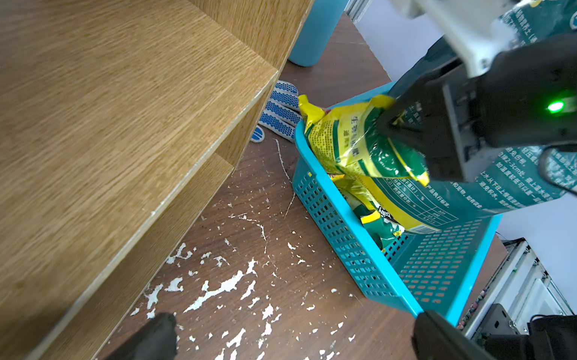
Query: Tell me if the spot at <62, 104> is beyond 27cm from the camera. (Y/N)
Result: N
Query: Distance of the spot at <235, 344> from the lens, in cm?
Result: 26.2cm
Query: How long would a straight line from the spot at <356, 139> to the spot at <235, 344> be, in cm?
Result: 23.3cm
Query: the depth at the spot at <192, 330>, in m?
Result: 0.252m
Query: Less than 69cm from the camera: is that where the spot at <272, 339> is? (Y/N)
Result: Y
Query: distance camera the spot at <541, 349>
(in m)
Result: 0.309m
